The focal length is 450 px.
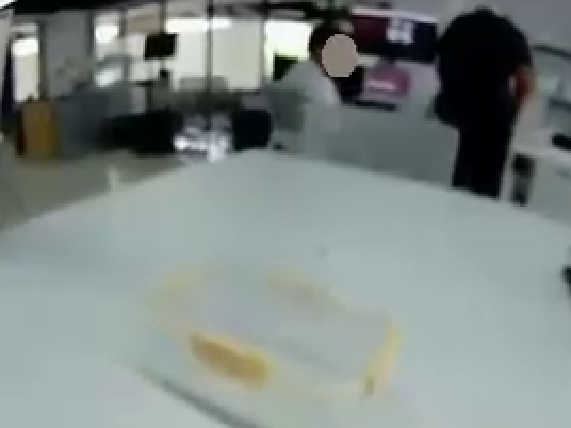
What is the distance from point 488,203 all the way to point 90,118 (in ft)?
15.787

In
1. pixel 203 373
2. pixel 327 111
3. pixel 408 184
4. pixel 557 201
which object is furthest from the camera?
pixel 557 201

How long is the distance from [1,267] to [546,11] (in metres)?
5.795

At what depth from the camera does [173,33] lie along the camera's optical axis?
4643mm

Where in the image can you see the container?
[280, 348]

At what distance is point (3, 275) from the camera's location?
19.90 inches

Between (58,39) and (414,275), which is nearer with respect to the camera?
(414,275)

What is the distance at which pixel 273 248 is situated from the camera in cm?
62.6

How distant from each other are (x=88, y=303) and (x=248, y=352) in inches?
10.34

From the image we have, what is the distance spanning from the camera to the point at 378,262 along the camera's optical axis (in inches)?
23.74

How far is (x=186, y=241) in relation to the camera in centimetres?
62.9

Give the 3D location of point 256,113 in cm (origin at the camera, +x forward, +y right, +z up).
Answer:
(466.9, -27.7, 105.8)

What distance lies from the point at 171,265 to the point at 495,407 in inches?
16.02

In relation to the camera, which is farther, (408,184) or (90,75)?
(90,75)

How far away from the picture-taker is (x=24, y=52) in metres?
4.915

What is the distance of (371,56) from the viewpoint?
325.1cm

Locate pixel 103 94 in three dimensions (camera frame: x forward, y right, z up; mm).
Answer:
(4878, -2041, 1483)

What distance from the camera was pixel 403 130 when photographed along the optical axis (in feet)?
4.006
